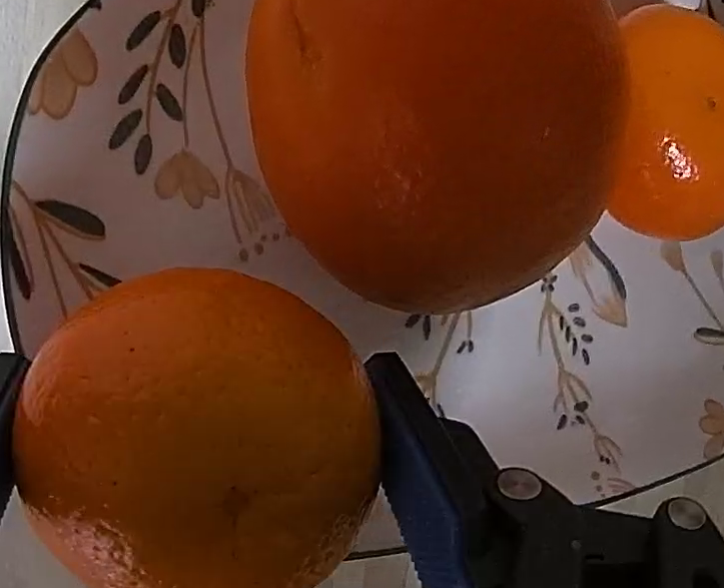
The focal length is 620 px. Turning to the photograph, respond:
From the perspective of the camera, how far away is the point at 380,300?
120 millimetres

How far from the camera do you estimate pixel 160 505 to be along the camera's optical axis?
88 mm

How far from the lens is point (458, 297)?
0.11 metres

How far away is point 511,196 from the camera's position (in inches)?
3.75

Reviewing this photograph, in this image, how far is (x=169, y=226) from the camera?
0.14m

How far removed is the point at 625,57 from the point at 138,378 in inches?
4.05

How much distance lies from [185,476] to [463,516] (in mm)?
42

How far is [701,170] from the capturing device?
137 mm

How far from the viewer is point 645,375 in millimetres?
195

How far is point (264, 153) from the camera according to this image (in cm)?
10.6

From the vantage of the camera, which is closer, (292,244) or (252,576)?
(252,576)

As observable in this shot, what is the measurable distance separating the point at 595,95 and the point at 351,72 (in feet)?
0.14

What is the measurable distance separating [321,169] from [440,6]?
0.03 meters

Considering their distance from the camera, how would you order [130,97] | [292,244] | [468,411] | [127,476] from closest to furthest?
1. [127,476]
2. [130,97]
3. [292,244]
4. [468,411]

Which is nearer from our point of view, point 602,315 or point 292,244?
point 292,244

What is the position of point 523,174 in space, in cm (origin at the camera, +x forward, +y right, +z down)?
(9.4, 2.6, -1.8)

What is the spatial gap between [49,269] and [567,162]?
10.5cm

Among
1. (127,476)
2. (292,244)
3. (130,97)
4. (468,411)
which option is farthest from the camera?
(468,411)

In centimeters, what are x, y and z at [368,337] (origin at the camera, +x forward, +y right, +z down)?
(16.2, 0.2, 1.1)

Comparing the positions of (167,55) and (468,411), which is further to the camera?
(468,411)

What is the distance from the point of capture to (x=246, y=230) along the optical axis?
148mm

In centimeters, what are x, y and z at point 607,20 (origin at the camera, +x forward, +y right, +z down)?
(9.6, 4.7, -4.5)
